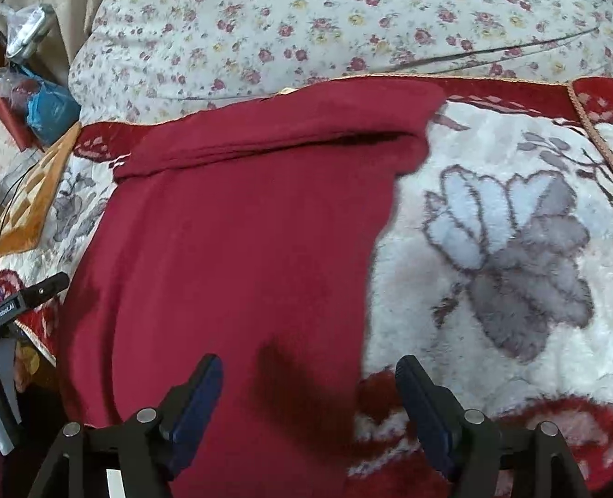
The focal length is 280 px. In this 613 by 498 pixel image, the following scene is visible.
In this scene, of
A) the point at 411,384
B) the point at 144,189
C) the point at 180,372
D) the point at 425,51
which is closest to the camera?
the point at 411,384

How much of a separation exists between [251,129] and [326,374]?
0.238 m

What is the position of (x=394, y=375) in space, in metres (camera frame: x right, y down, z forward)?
(0.044, 0.061, 0.125)

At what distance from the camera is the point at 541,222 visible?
0.140 metres

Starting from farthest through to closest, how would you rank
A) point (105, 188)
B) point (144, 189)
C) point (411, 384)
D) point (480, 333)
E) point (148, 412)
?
point (105, 188) > point (144, 189) > point (480, 333) > point (411, 384) > point (148, 412)

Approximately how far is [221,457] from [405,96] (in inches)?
12.53

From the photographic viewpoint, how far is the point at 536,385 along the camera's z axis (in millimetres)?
97

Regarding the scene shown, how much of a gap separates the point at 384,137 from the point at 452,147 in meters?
0.063

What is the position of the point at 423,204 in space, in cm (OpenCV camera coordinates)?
(7.5, -3.0, 17.1)

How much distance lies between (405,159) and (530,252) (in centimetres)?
10.5

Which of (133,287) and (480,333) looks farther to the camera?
(133,287)

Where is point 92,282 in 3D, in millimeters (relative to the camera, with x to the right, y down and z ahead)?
(-230, 29, 240)

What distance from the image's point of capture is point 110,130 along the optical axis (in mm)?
531

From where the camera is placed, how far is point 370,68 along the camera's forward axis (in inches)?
14.95

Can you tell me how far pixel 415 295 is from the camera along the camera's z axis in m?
0.142

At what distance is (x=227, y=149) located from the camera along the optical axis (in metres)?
0.264

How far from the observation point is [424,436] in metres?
0.070

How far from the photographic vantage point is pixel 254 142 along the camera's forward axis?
25.1 cm

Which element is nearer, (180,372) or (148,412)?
(148,412)

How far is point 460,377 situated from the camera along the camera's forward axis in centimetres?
11.4

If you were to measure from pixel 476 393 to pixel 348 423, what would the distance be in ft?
0.219

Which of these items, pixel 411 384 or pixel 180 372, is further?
pixel 180 372

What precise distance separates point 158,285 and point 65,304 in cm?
18.6
